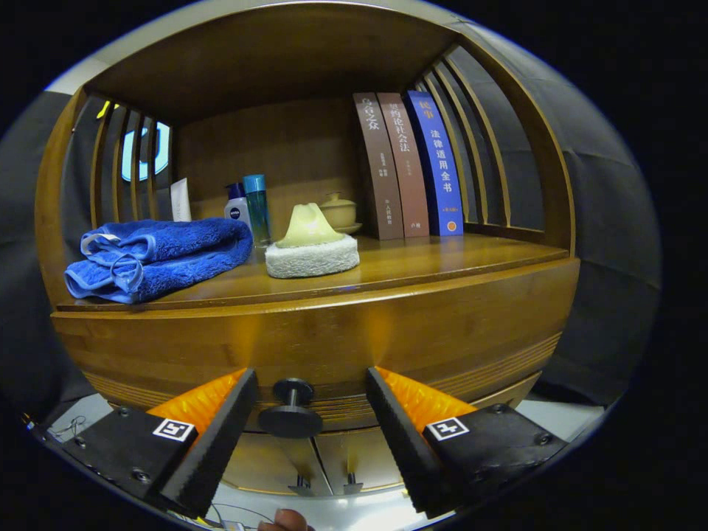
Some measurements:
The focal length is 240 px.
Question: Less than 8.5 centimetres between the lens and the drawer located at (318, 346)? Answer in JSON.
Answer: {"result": false}

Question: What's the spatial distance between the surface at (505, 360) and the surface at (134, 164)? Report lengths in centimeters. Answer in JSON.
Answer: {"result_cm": 56.7}

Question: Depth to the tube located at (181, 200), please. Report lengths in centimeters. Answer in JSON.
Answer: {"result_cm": 33.5}

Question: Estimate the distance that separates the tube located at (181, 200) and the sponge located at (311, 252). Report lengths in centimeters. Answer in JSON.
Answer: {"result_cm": 34.1}

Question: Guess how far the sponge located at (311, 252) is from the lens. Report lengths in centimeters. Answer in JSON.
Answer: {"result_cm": 17.0}

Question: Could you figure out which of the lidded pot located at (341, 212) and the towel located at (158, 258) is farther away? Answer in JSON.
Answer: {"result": "lidded pot"}

